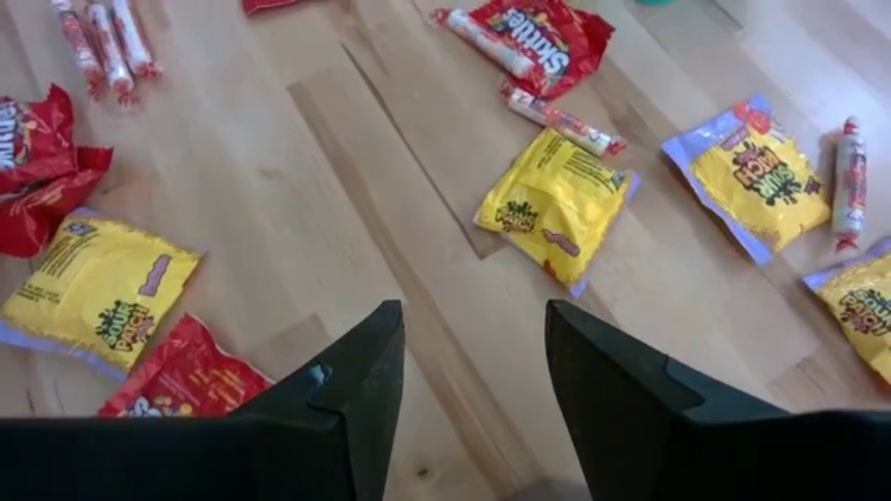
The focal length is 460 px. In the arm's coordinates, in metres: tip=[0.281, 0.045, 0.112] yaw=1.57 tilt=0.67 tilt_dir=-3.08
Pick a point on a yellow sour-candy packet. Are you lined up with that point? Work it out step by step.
Yellow sour-candy packet: at (554, 202)
Where the gripper would land, going straight down: (478, 361)
Offset right in the image ~ 0.041 m
Offset up in the image ~ 0.079 m
Image right, in the arm's axes = (cos(yaw), sin(yaw)) = (cos(1.57), sin(1.57)) = (0.001, 1.000)
Image up, in the arm's axes = (-sin(yaw), cos(yaw)) = (-1.000, 0.001)
Move = offset right * image right + offset up * image up = 0.041 * (0.001, 1.000) + 0.079 * (-1.000, 0.001) = (-0.079, 0.041) m
Target = tip + move = (0.281, 0.045) + (-0.079, 0.041) = (0.202, 0.086) m
Distance to move = sqrt((-0.079)**2 + 0.041**2) = 0.089 m
Lined up (within 0.02 m)? 0.089 >= 0.02, so no
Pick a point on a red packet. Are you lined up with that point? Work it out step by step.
Red packet: at (190, 382)
Where the gripper would land, going straight down: (478, 361)
Offset right in the image ~ -0.138 m
Offset up in the image ~ -0.010 m
Image right, in the arm's axes = (cos(yaw), sin(yaw)) = (cos(1.57), sin(1.57)) = (0.001, 1.000)
Image up, in the arm's axes = (-sin(yaw), cos(yaw)) = (-1.000, 0.001)
Move = offset right * image right + offset up * image up = -0.138 * (0.001, 1.000) + (-0.010) * (-1.000, 0.001) = (0.010, -0.138) m
Target = tip + move = (0.281, 0.045) + (0.010, -0.138) = (0.291, -0.093) m
Distance to move = sqrt(0.010**2 + (-0.138)**2) = 0.138 m
Lined up (within 0.02 m)? 0.138 >= 0.02, so no
